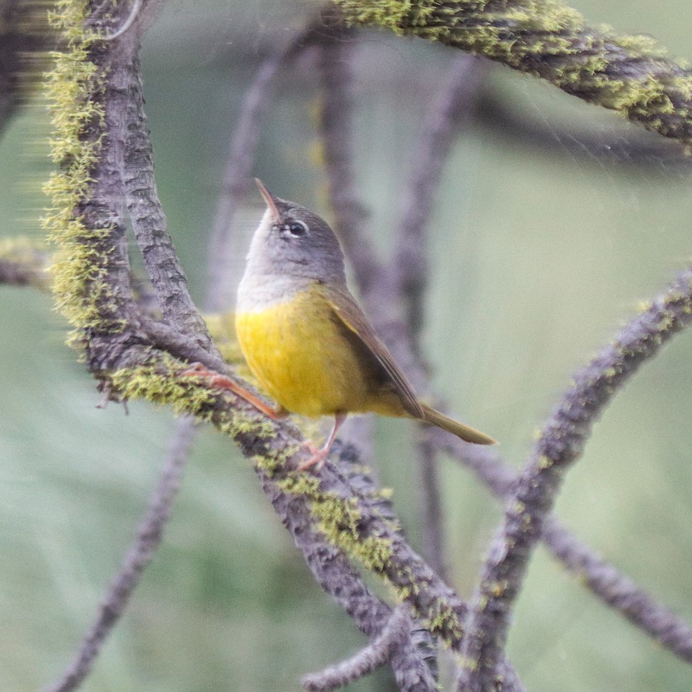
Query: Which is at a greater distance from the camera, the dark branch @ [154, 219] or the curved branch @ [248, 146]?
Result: the curved branch
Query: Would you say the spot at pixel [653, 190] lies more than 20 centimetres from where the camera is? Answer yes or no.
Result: yes
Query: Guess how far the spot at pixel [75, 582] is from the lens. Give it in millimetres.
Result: around 580 millimetres
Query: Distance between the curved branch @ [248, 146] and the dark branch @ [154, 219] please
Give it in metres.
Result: around 0.166 metres
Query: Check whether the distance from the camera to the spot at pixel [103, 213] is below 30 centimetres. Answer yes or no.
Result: no
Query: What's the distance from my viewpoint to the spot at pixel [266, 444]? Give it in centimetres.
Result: around 39.3 centimetres
